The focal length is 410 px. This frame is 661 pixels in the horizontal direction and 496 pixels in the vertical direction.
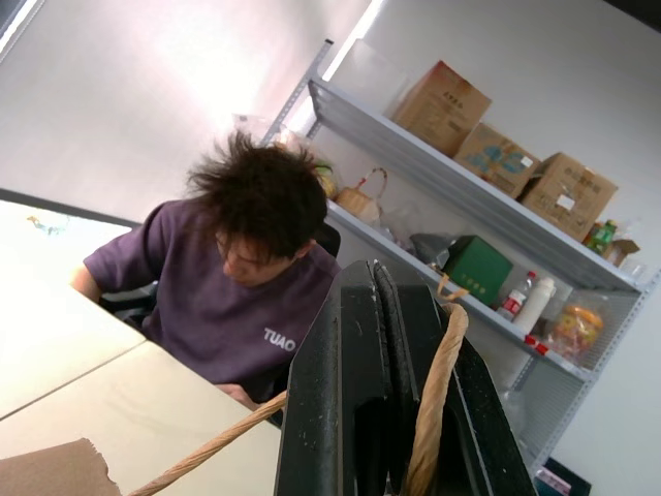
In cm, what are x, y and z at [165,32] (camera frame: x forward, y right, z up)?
(108.3, -44.4, 57.9)

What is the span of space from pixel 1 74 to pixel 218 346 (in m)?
0.68

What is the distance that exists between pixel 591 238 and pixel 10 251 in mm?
1730

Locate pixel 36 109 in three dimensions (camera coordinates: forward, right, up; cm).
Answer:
(87.2, -63.9, 30.1)

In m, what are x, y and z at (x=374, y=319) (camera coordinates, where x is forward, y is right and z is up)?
(0.068, 0.007, -0.012)

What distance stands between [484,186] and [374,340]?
5.022ft

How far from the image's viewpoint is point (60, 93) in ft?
2.96

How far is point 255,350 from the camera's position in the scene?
2.684ft

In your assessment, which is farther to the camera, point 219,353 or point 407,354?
point 219,353

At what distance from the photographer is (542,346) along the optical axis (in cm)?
146.9

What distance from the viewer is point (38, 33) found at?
0.80 meters

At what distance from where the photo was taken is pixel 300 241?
27.08 inches

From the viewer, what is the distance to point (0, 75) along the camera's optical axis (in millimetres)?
779

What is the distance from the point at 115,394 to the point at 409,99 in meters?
1.47

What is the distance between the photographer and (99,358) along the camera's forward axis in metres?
0.51

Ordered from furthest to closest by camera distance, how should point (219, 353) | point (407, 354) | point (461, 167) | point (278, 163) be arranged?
1. point (461, 167)
2. point (219, 353)
3. point (278, 163)
4. point (407, 354)

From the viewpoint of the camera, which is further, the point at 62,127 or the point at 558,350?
the point at 558,350

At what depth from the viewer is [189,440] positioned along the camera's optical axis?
474 mm

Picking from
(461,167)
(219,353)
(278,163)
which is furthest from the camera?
(461,167)

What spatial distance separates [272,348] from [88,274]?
392 millimetres

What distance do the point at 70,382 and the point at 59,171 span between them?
29.95 inches

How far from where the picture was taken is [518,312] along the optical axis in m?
1.53

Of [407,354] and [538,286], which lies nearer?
[407,354]
